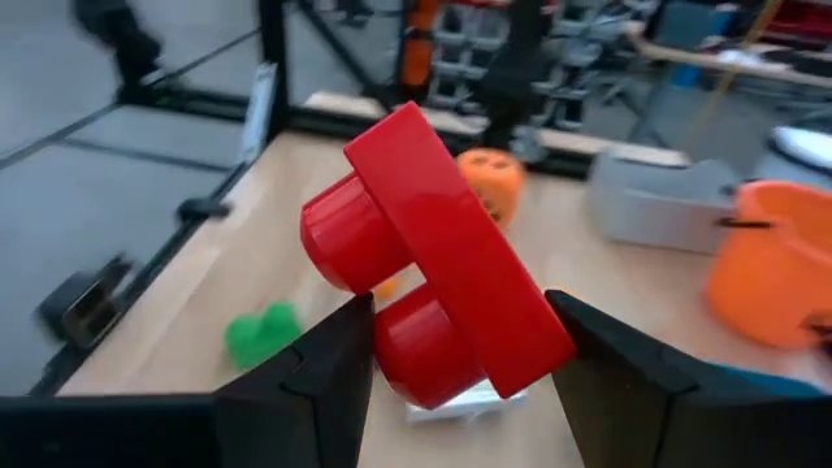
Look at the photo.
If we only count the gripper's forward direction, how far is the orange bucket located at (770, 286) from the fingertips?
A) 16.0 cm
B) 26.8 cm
B
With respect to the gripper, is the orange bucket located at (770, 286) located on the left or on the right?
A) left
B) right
B
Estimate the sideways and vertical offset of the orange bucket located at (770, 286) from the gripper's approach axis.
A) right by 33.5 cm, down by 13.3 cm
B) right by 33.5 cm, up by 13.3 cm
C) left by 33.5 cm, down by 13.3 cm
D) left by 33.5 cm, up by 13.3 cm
A
